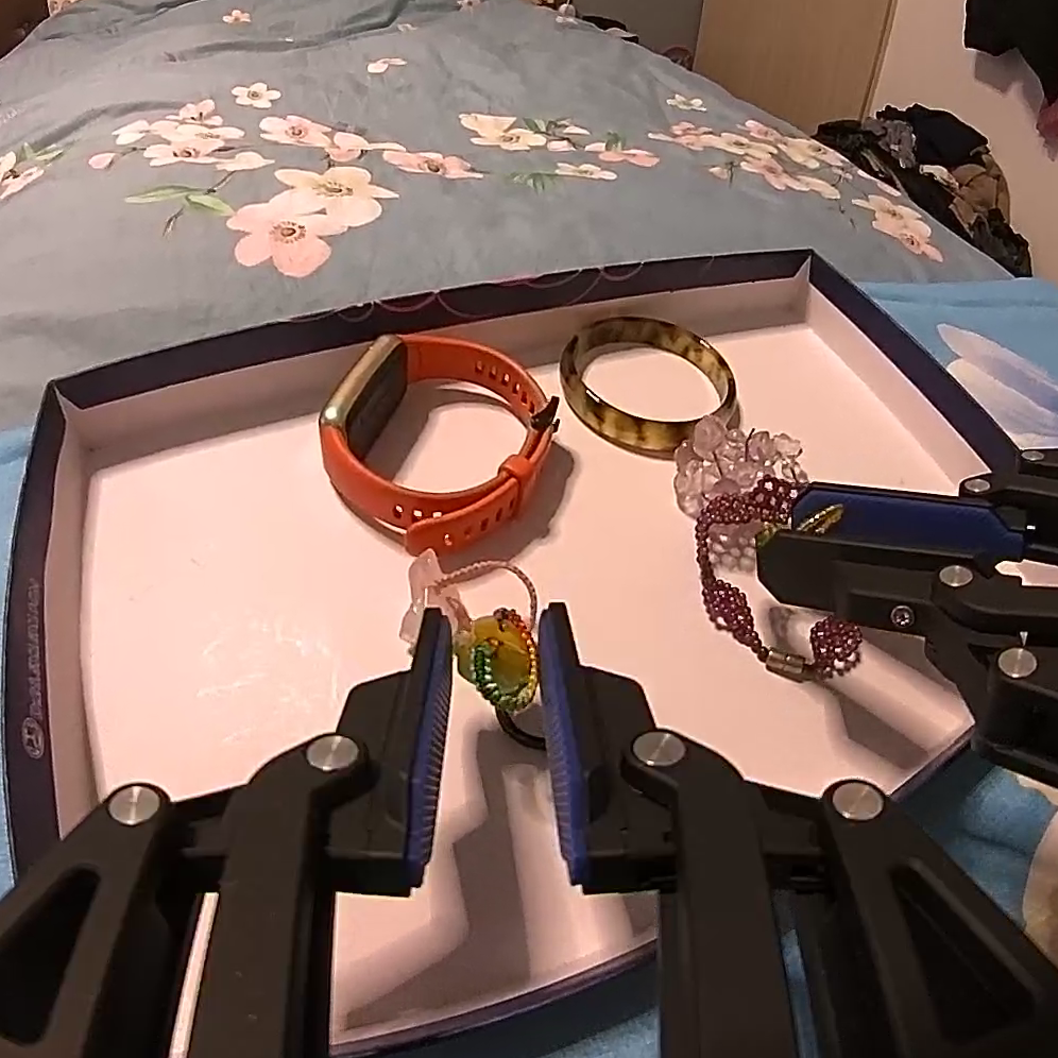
The physical width of the orange watch comes out to 6.2 centimeters.
Along the camera's viewing axis, the floral duvet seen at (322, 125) is 61.7 centimeters out.
